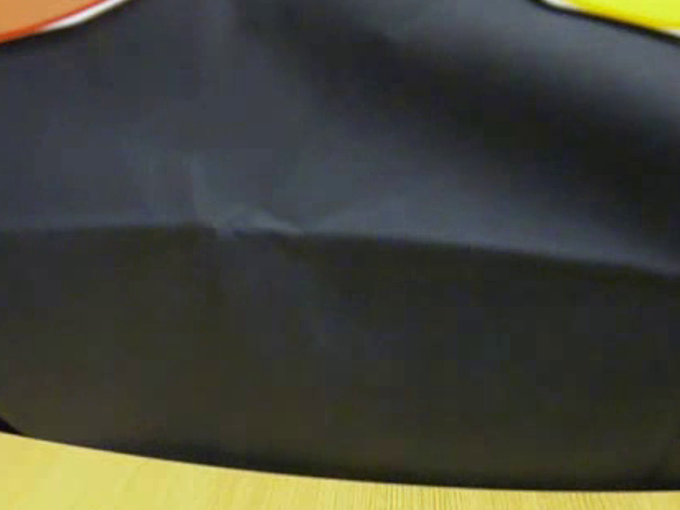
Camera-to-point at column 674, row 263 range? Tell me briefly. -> 10.0 inches.
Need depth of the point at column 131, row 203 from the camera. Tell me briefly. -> 11.2 inches, roughly.
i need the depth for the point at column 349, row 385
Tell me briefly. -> It's about 12.0 inches away.
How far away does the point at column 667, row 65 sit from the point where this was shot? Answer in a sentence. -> The camera is 8.8 inches from the point at column 667, row 65.
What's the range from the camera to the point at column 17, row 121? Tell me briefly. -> 11.0 inches.
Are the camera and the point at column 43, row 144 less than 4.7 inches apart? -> no
